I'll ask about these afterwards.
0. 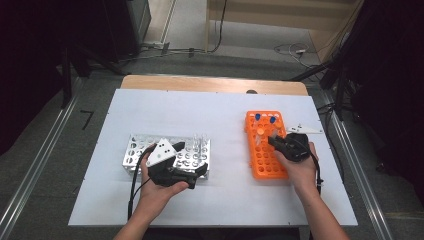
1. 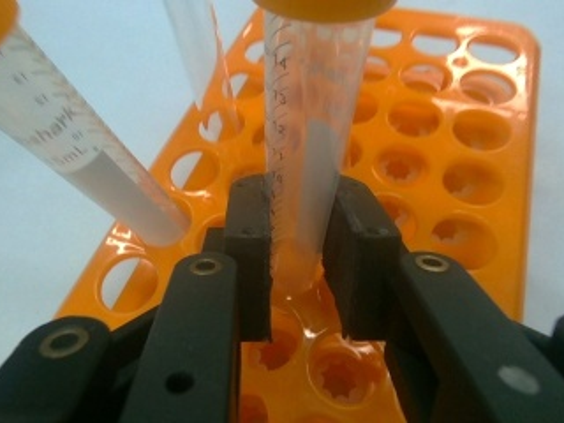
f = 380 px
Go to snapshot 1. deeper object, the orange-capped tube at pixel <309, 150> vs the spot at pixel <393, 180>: The spot at pixel <393, 180>.
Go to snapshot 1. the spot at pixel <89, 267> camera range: 11.8 centimeters.
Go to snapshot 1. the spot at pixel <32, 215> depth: 19.0 centimeters.
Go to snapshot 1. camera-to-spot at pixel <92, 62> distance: 25.1 centimeters.
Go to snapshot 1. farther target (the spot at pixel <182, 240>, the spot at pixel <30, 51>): The spot at pixel <182, 240>.
